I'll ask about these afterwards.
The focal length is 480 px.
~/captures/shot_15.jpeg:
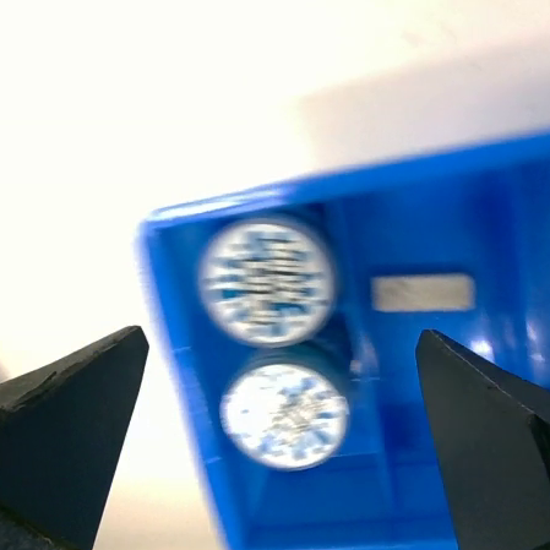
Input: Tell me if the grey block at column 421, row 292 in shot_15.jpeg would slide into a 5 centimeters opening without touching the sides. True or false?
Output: true
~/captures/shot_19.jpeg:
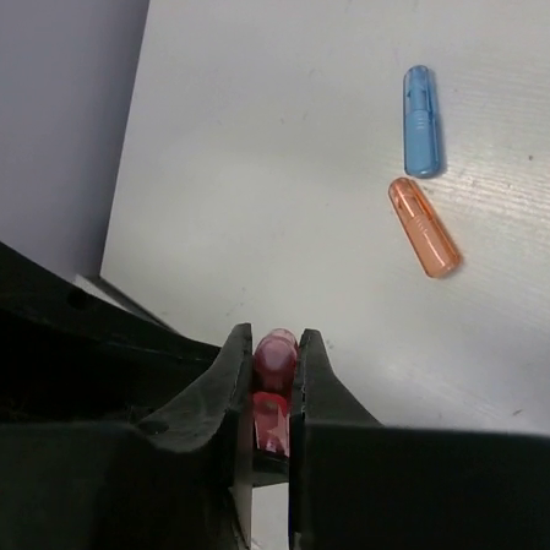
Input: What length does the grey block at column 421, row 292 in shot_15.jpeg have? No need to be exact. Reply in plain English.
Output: Somewhere around 6 centimeters.
